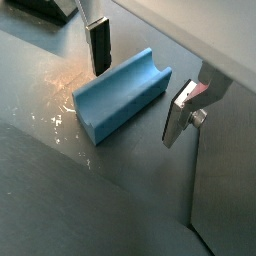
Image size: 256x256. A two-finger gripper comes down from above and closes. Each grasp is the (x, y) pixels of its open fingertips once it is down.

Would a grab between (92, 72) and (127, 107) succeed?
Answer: No

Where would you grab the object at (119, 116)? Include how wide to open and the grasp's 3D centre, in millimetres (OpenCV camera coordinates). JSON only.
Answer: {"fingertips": [[101, 69], [143, 140]], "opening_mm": 84, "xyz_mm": [-6, -21, 164]}

